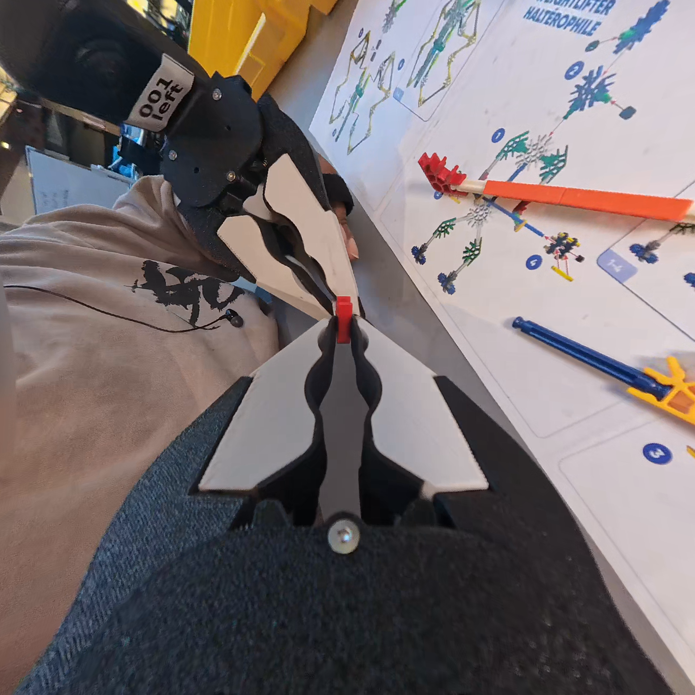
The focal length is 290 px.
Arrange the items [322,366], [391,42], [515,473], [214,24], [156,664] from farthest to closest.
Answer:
1. [214,24]
2. [391,42]
3. [322,366]
4. [515,473]
5. [156,664]

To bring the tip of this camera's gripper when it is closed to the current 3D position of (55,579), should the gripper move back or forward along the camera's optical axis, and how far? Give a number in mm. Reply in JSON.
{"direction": "forward", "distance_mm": 27}

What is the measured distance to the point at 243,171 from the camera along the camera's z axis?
0.170 meters

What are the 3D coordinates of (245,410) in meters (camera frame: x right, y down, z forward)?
(-0.029, 0.018, 0.082)

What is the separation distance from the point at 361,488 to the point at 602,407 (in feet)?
0.505

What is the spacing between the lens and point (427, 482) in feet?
0.211

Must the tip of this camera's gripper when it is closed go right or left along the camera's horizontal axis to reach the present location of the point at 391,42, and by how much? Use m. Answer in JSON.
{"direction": "right", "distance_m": 0.034}

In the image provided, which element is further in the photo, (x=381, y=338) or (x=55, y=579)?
(x=55, y=579)

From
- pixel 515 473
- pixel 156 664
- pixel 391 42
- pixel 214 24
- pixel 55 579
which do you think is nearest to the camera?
pixel 156 664

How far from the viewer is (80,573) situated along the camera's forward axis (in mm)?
184

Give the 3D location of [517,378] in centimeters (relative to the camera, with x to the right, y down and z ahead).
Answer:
(7.9, 1.4, 13.5)

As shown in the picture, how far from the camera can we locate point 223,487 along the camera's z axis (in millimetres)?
63

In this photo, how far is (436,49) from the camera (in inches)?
7.44

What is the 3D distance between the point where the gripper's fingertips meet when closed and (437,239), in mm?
79

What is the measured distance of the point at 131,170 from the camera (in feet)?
9.932

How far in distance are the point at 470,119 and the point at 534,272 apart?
4.01 inches

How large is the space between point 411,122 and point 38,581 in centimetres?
37.8

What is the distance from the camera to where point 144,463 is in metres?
0.223

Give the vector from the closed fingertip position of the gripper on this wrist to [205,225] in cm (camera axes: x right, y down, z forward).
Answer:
(-9.0, -6.3, 3.2)

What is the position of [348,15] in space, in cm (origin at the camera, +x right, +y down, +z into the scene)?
(0.1, -32.0, 28.1)

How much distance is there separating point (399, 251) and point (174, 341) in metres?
0.228

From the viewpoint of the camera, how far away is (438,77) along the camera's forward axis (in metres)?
0.186

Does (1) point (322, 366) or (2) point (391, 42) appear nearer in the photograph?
(1) point (322, 366)

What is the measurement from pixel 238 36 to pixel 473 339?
24.96 inches

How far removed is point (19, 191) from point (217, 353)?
693.1 cm

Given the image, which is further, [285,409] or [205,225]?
[205,225]

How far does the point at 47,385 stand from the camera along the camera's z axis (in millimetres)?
221
